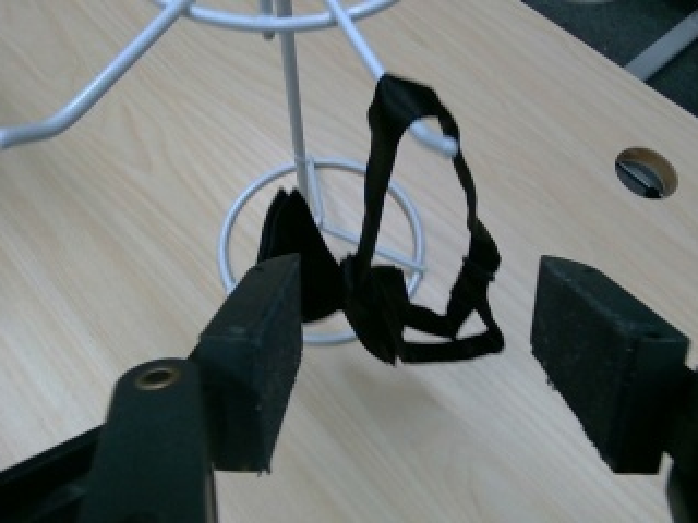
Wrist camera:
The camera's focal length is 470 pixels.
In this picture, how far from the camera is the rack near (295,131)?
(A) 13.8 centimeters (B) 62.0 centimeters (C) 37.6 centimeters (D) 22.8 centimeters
D
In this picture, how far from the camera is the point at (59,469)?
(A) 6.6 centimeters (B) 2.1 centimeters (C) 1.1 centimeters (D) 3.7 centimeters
A
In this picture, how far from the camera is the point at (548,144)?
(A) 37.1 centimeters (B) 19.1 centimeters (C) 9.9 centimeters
A
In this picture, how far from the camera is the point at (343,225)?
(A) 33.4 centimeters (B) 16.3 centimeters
A
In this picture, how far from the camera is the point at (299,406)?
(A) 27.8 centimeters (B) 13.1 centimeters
A
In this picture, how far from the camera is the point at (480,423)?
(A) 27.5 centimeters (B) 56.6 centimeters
A
